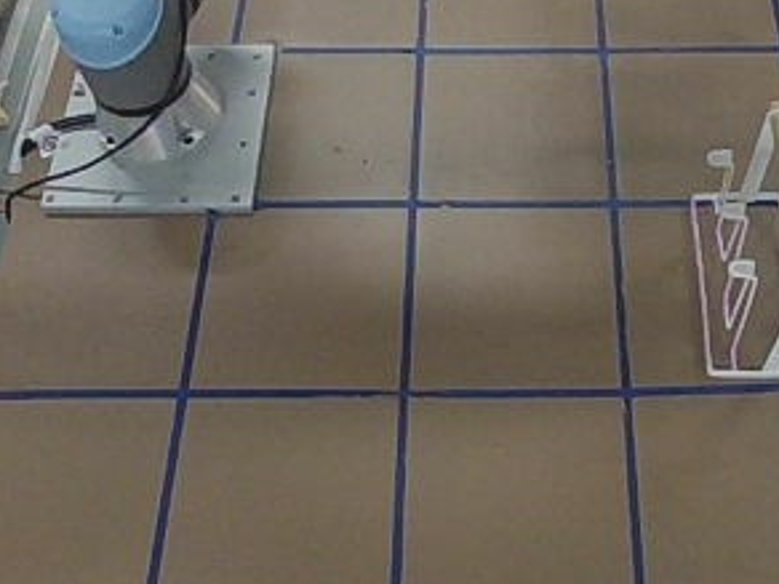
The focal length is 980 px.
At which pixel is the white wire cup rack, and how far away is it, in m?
(764, 297), 1.116 m
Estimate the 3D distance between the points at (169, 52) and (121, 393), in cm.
37.5
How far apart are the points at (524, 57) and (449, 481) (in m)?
0.574
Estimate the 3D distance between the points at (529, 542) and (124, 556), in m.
0.404
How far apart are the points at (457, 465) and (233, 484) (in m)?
0.231
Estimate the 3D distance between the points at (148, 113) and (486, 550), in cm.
61.2
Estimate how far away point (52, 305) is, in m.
1.117
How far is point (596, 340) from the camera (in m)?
1.093
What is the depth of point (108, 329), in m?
1.103
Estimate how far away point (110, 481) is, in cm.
101.8
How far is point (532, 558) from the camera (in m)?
0.978
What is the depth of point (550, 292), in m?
1.124
